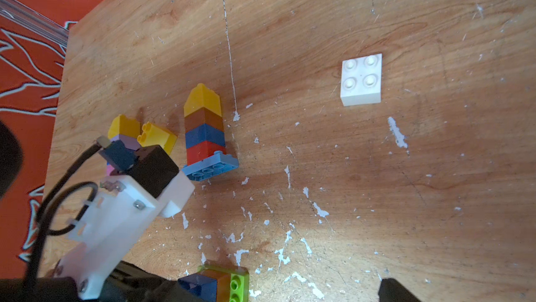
What gripper opening do I need for the white brick at x=361, y=80?

3.2 cm

